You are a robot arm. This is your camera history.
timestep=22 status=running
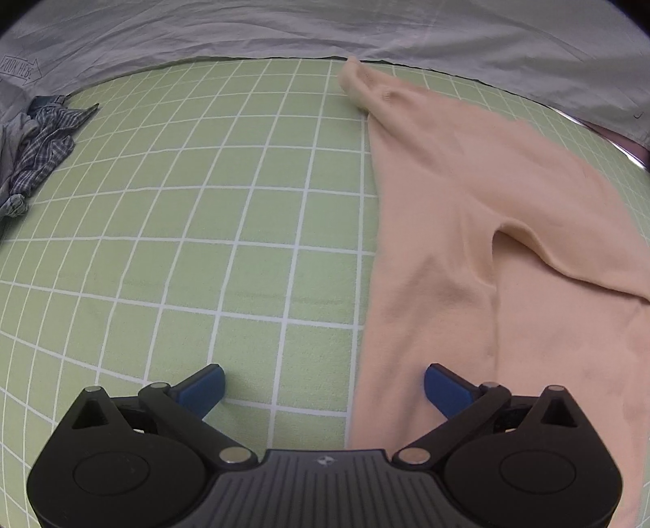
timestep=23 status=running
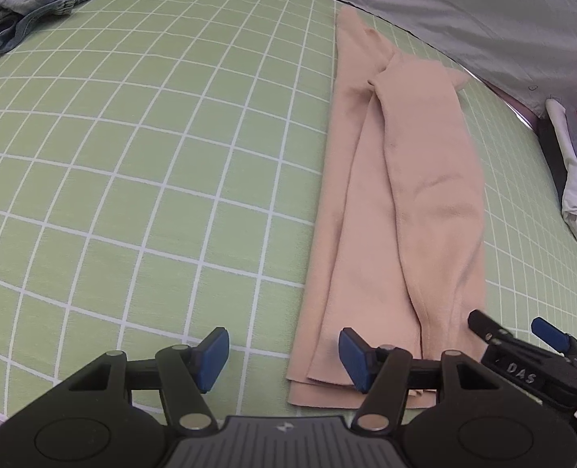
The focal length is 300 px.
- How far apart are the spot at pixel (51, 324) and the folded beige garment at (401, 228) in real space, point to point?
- A string stretched from the spot at pixel (51, 324) to the folded beige garment at (401, 228) would measure 261 mm.
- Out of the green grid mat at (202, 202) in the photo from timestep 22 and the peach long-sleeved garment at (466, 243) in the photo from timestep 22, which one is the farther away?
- When the green grid mat at (202, 202) in the photo from timestep 22 and the peach long-sleeved garment at (466, 243) in the photo from timestep 22 are compared by camera distance, the farther is the green grid mat.
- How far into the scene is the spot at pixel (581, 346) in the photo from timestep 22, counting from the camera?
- Seen from the camera, the spot at pixel (581, 346) in the photo from timestep 22 lies at a depth of 155 mm.
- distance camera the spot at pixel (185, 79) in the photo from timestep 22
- Relative to the camera, the spot at pixel (185, 79) in the photo from timestep 22 sits at a depth of 277 mm.
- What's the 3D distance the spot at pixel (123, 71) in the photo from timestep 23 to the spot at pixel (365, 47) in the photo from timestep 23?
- A straight line from the spot at pixel (123, 71) in the photo from timestep 23 to the spot at pixel (365, 47) in the photo from timestep 23 would be 288 mm long.
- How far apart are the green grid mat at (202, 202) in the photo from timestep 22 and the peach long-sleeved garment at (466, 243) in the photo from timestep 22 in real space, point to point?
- The Euclidean distance from the green grid mat at (202, 202) in the photo from timestep 22 to the peach long-sleeved garment at (466, 243) in the photo from timestep 22 measures 173 mm.
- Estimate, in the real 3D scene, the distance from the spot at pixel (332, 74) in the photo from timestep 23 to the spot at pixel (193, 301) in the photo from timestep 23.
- In the real scene, the spot at pixel (332, 74) in the photo from timestep 23 and the spot at pixel (193, 301) in the photo from timestep 23 are separated by 278 mm, point to point.
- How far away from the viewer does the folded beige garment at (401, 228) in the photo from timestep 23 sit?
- Relative to the camera, the folded beige garment at (401, 228) in the photo from timestep 23 sits at a depth of 234 mm.
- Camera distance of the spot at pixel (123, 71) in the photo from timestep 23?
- In camera coordinates, the spot at pixel (123, 71) in the photo from timestep 23 has a depth of 219 mm.
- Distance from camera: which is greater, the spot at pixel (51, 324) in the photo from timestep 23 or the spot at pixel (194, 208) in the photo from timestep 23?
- Of the spot at pixel (51, 324) in the photo from timestep 23 and the spot at pixel (194, 208) in the photo from timestep 23, the camera is farther from the spot at pixel (194, 208) in the photo from timestep 23.
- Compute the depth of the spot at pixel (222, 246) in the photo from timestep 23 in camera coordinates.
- The spot at pixel (222, 246) in the photo from timestep 23 appears at a camera distance of 190 mm.
